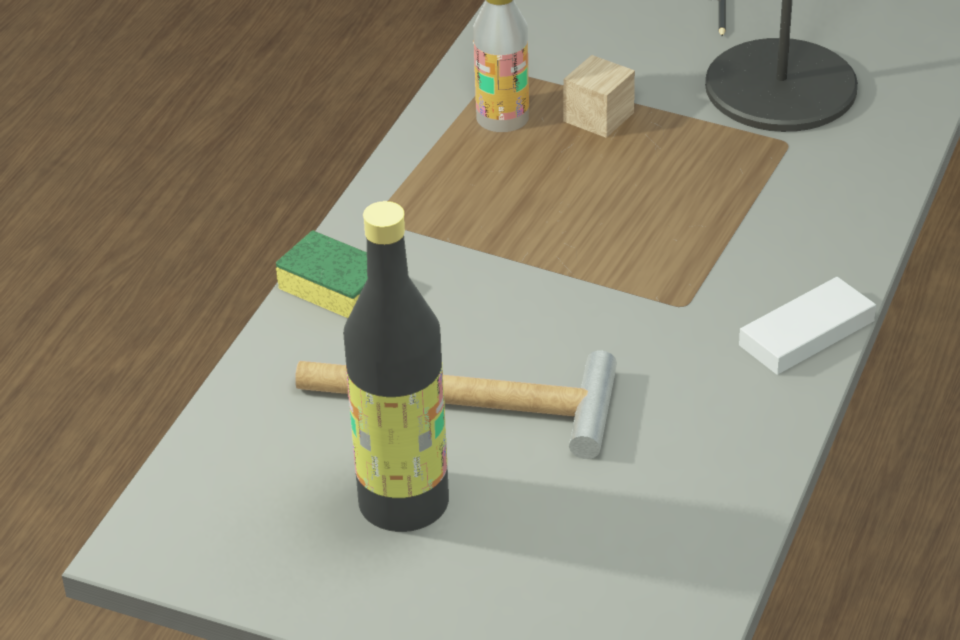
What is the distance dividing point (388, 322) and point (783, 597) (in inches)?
49.60

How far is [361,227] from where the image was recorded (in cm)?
214.8

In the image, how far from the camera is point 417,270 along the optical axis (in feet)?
6.877

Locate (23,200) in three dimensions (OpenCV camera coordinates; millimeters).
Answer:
(-715, -187, 3506)

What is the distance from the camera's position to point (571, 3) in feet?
7.999

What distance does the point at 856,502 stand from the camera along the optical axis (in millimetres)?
2954

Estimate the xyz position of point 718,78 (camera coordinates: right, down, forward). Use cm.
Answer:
(24.5, -24.8, 229.7)

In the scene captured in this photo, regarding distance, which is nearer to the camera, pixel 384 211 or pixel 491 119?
pixel 384 211

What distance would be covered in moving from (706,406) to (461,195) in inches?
14.79

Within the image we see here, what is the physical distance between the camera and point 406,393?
5.710 feet

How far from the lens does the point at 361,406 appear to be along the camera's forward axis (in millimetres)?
1761

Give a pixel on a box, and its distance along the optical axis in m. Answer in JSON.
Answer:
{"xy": [807, 325], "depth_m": 1.989}

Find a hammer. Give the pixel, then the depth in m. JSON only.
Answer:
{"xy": [510, 396], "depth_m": 1.929}

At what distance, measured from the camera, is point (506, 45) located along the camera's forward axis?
7.192 ft

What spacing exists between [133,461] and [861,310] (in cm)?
134.2

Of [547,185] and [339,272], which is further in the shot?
[547,185]

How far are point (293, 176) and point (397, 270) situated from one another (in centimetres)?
186.7

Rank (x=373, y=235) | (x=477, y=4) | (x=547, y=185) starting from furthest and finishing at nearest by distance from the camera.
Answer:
(x=477, y=4) → (x=547, y=185) → (x=373, y=235)

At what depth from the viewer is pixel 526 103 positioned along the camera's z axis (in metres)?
2.255
